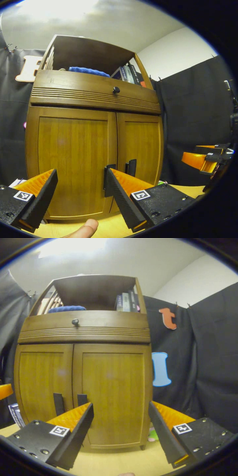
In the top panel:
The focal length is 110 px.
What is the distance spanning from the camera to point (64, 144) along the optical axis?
0.787 ft

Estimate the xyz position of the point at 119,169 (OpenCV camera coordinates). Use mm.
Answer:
(13, 189, 320)

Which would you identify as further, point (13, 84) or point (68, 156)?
point (13, 84)

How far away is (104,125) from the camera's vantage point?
32.2cm

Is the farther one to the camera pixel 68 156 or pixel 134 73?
pixel 134 73

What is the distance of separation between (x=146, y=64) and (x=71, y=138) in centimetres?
197.2

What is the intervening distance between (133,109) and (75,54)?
1.889 ft

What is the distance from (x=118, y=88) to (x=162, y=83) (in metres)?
1.250

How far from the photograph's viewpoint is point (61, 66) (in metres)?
0.606

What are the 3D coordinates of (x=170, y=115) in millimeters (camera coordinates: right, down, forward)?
(653, -53, 1210)

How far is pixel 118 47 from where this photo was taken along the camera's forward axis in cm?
58.5

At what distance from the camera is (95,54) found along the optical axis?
1.977 feet

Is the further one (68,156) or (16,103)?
(16,103)

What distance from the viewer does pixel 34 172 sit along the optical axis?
0.171 metres

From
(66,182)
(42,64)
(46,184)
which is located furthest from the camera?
(42,64)

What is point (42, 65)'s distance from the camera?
10.61 inches

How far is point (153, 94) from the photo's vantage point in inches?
20.76

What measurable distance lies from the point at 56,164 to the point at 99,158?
12.7cm

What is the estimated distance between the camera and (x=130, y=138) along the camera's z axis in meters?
0.374

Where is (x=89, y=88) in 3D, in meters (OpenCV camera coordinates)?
(-0.092, -0.115, 0.324)

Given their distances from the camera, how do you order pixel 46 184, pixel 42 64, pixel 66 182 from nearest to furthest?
1. pixel 46 184
2. pixel 66 182
3. pixel 42 64

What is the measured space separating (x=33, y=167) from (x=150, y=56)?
2.309 metres

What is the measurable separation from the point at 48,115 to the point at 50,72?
7.06 inches
